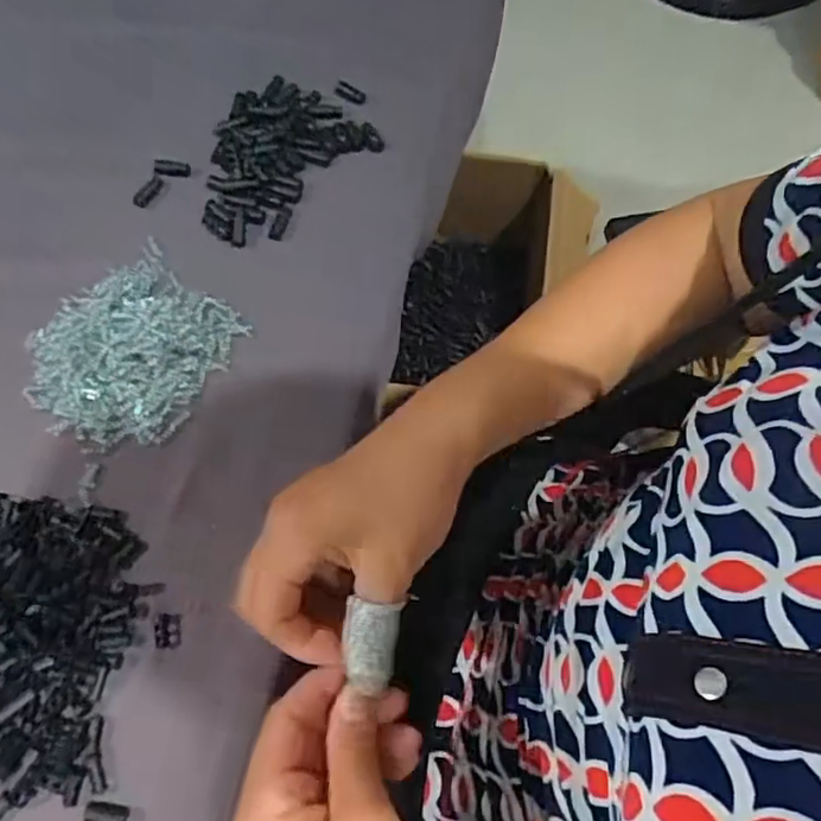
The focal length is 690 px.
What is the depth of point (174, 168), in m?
0.48
